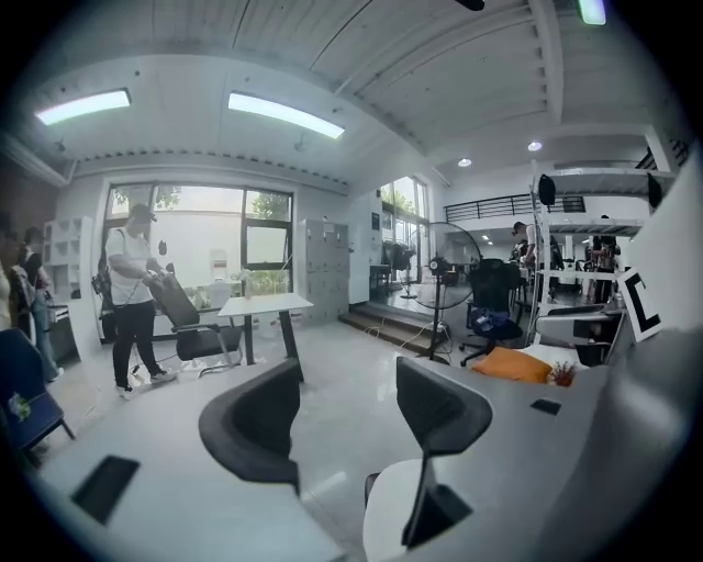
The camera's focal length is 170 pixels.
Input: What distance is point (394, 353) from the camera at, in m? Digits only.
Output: 2.01
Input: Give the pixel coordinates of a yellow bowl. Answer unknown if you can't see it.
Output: unknown
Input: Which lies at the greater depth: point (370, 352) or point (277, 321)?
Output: point (277, 321)
